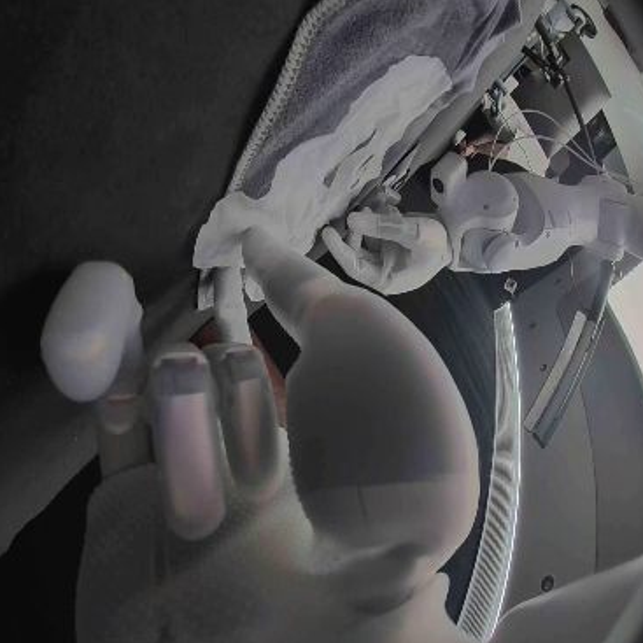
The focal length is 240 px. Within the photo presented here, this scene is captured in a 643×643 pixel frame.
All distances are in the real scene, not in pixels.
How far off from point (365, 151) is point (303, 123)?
0.364 feet

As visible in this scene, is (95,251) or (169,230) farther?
(169,230)

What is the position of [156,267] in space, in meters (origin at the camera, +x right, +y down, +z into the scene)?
(-0.070, -0.019, 0.084)

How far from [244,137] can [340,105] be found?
2.06 inches

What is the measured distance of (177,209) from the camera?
7.2cm

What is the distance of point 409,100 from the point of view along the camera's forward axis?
148 mm

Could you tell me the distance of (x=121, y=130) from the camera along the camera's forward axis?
0.115 feet

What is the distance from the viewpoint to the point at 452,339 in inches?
60.62

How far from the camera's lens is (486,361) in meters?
1.672

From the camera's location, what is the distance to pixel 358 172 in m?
0.211

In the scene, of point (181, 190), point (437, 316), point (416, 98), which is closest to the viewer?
point (181, 190)

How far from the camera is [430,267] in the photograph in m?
0.290

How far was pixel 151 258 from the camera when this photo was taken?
0.253ft

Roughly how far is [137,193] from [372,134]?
0.164 metres

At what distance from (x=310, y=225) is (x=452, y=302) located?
1754 millimetres

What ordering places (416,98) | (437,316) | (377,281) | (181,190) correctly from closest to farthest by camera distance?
(181,190), (416,98), (377,281), (437,316)

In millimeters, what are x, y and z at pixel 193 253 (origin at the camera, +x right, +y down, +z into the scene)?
(-62, -27, 102)

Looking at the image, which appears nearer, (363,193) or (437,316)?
(363,193)

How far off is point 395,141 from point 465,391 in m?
1.620

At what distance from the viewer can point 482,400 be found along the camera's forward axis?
59.87 inches

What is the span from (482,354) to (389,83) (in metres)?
2.026

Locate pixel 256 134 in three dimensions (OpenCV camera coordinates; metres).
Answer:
(-0.021, -0.053, 0.070)

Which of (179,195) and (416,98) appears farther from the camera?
(416,98)
